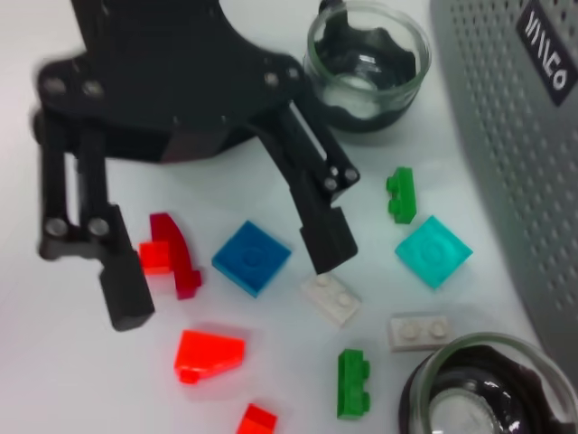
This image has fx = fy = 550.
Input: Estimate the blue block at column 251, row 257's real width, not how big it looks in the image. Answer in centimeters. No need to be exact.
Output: Roughly 3 centimeters.
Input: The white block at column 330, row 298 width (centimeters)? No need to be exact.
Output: Roughly 2 centimeters.
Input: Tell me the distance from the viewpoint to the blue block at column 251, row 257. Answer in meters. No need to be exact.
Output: Roughly 0.30 meters.
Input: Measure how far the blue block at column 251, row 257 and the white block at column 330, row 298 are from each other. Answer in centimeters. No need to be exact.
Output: Roughly 5 centimeters.
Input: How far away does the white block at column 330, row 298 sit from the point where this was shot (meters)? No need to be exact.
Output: Roughly 0.30 meters.
